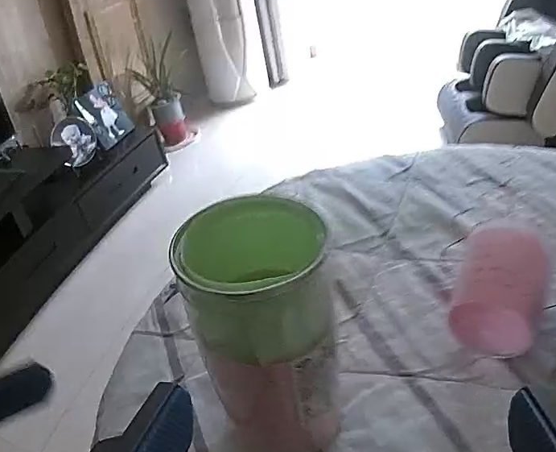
**Quick sanity check: the pink cup @ <499, 292> more than 0.4 m out from the camera? Format: JSON**
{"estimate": false}

**please estimate depth for the spot at <362, 145>
Give it in m. A rough figure will do. Format: JSON**
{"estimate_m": 2.0}

**Guess how far the spot at <46, 76> is from the lens. Give it in m. A rough figure will do. Format: JSON**
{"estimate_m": 1.8}

**Check whether the distance from the camera to the spot at <521, 11> is below 1 m. Format: JSON**
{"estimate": false}

**What distance separates the spot at <114, 137> from the camera (m)? A rough figure will do. Format: JSON**
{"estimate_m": 1.9}

**Tell me the distance from the viewpoint to the spot at <464, 69>. Give it in m. A rough figure will do. Format: JSON**
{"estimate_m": 1.8}

